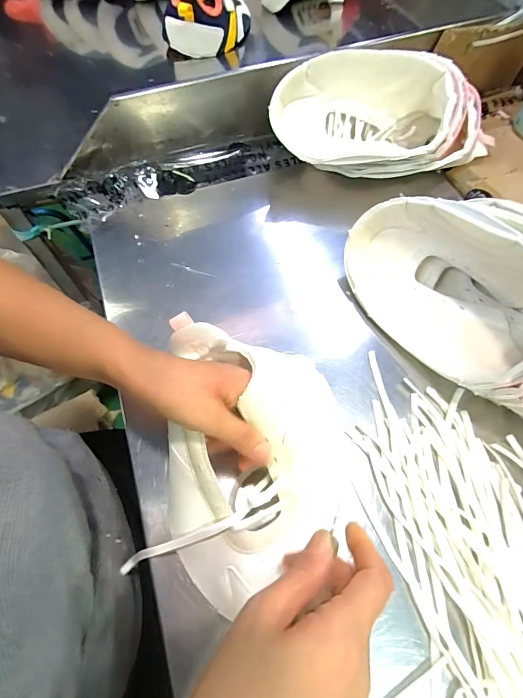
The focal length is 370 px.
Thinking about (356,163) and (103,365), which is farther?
(356,163)

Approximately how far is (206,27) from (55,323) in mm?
626

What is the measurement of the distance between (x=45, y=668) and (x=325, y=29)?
3.625 feet

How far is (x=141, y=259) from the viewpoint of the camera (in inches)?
18.22

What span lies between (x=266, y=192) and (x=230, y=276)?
6.41 inches

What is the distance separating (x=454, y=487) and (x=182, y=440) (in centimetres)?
24.1

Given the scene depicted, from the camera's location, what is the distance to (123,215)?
1.645ft

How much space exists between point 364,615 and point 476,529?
17.8cm

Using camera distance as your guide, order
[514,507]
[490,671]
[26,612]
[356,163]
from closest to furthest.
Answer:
1. [26,612]
2. [490,671]
3. [514,507]
4. [356,163]

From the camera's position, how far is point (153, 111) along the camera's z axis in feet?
1.512

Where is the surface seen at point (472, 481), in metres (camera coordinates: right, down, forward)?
(0.187, 0.117, 0.334)

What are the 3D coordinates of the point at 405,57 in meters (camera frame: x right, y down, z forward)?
(0.184, -0.373, 0.463)

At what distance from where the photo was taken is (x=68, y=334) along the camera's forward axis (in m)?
0.279

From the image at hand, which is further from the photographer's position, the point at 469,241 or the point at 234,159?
the point at 234,159

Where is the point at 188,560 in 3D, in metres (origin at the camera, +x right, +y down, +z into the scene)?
(-0.058, 0.168, 0.299)

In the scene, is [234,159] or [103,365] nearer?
[103,365]

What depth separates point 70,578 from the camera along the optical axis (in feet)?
0.858

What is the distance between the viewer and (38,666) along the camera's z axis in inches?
7.44

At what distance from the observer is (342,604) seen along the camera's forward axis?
189 millimetres

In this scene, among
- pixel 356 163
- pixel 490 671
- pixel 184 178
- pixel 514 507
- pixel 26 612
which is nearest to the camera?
pixel 26 612

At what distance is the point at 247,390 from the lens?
278 mm

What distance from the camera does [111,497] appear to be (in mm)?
409

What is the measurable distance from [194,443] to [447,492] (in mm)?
225
